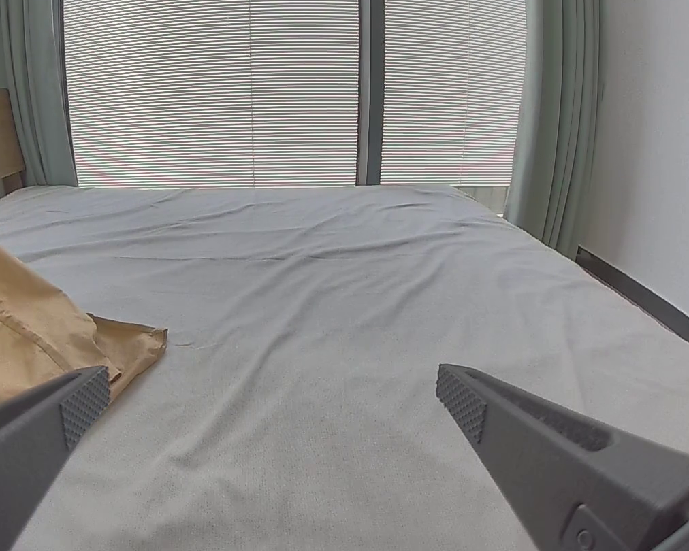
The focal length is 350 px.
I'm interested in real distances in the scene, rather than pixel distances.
> Work out how far the spot at 210,82 is from the spot at 512,120.
55.5 in
> Work out how far the spot at 420,60 is from the spot at 141,54.
48.5 in
> Work out how far the spot at 421,318 is from the spot at 201,484.
17.6 in
> Depth to the spot at 325,404, please.
18.4 in
> closer one? the spot at 420,60 / the spot at 201,484
the spot at 201,484
> What distance is the spot at 421,318 from the camera at?
25.9 in
